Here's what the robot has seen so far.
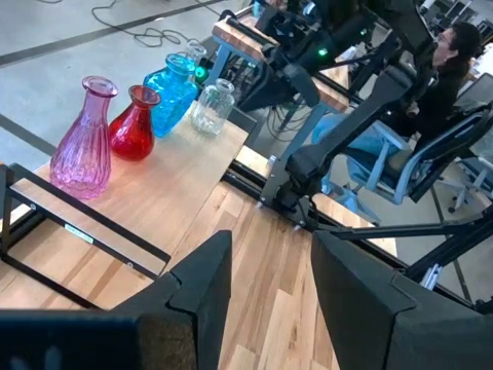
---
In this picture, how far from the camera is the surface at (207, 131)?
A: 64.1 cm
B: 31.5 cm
A
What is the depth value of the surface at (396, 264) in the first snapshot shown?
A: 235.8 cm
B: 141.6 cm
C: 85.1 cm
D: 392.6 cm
C
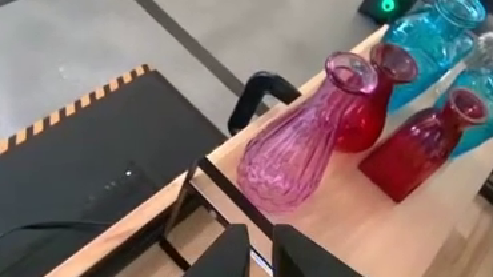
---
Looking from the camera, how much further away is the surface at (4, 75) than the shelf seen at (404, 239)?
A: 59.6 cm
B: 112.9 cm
B
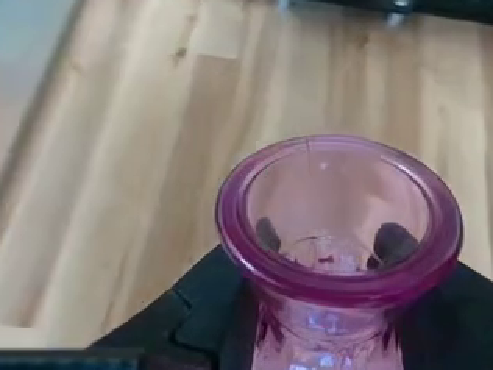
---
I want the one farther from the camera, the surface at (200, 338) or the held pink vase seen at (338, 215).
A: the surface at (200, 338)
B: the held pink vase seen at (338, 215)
B
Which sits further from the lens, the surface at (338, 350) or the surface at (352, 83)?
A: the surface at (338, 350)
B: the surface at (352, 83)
B
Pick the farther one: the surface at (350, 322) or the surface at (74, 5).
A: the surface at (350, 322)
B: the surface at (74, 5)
B
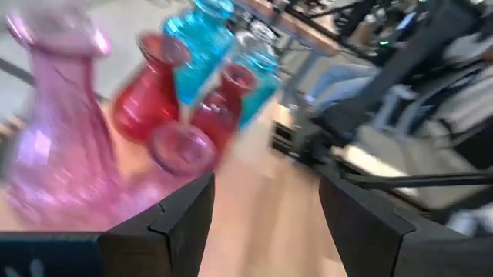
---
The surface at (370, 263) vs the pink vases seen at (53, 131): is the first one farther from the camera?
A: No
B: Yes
A
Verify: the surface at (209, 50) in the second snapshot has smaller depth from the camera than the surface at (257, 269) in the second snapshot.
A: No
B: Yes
A
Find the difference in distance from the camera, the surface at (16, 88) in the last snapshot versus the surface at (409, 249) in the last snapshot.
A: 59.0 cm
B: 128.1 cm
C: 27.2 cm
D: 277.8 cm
B
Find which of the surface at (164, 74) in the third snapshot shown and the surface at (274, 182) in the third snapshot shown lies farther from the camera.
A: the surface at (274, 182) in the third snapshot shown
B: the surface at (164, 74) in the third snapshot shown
B
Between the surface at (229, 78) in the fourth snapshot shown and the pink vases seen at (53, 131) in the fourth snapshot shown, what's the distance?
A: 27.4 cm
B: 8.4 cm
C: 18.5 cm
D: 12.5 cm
D
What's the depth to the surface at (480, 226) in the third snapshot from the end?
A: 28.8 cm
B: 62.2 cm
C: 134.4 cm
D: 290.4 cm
B
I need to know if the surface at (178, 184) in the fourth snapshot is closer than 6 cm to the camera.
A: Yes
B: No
B
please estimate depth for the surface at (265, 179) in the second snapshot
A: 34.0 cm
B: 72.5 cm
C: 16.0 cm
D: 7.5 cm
A
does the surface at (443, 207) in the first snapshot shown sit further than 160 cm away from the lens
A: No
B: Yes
B
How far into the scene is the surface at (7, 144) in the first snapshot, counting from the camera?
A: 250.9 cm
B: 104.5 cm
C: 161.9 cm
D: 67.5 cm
C
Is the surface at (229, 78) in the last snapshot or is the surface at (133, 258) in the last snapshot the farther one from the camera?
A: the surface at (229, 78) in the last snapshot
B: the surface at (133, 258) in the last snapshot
A
